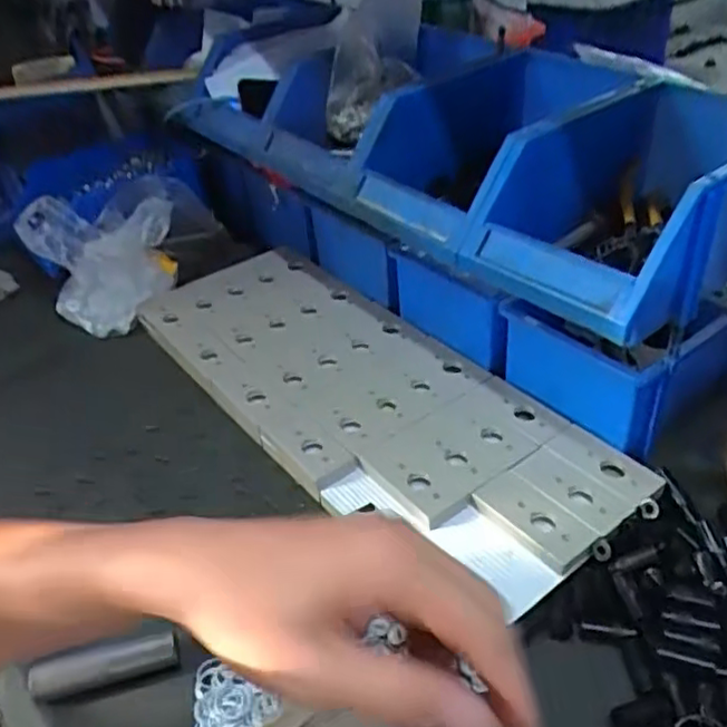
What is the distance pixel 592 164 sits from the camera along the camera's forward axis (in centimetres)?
63.4

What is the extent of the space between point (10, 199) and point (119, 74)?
0.245 m

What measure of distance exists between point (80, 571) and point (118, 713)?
21.4 centimetres

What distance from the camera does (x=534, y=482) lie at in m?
0.576

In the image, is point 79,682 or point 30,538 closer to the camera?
point 30,538

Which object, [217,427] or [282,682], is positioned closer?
[282,682]

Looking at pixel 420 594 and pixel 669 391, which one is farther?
pixel 669 391

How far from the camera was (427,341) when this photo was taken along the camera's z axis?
29.33 inches

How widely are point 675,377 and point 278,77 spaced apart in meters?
0.570

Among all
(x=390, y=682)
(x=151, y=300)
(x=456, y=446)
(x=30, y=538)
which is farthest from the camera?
(x=151, y=300)

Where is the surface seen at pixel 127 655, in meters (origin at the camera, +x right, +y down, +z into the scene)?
(-0.159, 0.197, 0.479)

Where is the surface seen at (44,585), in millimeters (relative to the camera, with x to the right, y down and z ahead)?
(-142, 99, 315)

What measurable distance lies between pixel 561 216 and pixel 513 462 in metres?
0.234

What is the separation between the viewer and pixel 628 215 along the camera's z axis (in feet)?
1.964

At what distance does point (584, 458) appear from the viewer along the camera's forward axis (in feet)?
1.946

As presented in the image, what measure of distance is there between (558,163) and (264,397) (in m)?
0.341

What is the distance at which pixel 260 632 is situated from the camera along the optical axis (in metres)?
0.267

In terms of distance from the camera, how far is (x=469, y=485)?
0.578m

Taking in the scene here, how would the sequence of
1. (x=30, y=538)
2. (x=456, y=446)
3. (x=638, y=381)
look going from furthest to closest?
1. (x=456, y=446)
2. (x=638, y=381)
3. (x=30, y=538)

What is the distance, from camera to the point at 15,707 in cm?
47.0

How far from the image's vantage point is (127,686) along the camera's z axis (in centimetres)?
47.4

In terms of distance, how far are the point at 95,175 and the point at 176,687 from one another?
2.406 ft

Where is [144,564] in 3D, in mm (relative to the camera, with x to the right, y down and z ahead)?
(-90, 82, 290)
